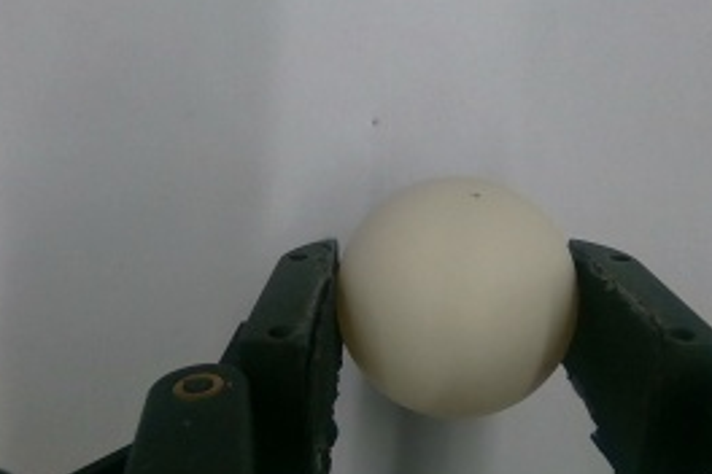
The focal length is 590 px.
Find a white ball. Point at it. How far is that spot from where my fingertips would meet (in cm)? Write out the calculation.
Where the fingertips would meet: pixel (451, 289), depth ≈ 11.4 cm
White ball: pixel (454, 270), depth ≈ 7.7 cm
Ahead = object depth - fingertip depth = 7.7 - 11.4 = -3.7 cm
Right of the fingertips ≈ -0.3 cm
Down from the fingertips ≈ -0.5 cm
Total distance = √(ahead² + right² + down²) = √((-3.7)² + (-0.3)² + (-0.5)²) = 3.7 cm
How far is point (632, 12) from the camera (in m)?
0.135
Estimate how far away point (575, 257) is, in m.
0.092
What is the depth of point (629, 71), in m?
0.135
